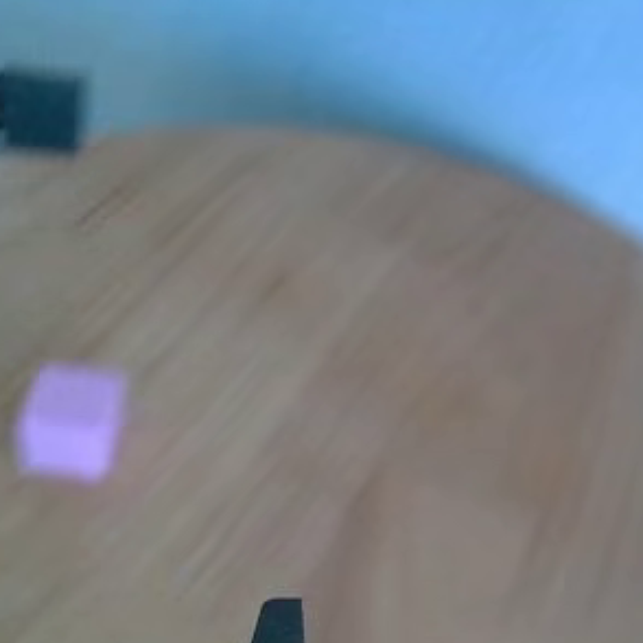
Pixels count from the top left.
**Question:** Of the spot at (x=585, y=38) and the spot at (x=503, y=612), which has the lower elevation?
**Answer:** The spot at (x=503, y=612).

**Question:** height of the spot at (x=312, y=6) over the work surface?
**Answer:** 2.5 centimeters.

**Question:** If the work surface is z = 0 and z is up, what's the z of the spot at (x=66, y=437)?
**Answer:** 2.4 centimeters.

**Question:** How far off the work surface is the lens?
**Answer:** 30.0 centimeters.

